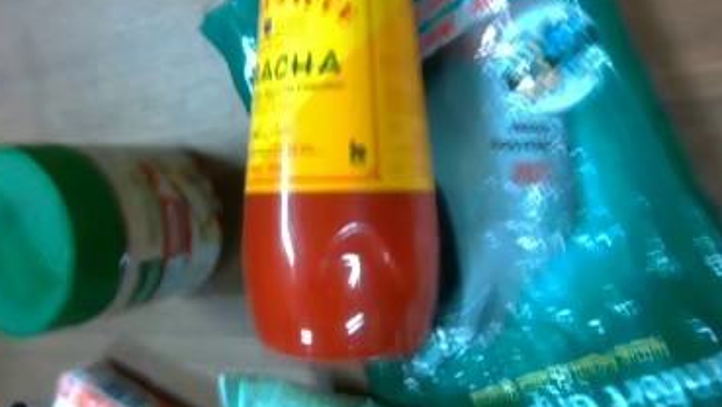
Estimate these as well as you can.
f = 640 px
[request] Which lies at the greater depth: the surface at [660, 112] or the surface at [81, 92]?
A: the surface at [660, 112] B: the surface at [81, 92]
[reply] B
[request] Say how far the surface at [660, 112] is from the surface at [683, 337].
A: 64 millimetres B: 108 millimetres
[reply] A
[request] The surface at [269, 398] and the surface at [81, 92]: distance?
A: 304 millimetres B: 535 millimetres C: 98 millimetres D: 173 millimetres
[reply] D
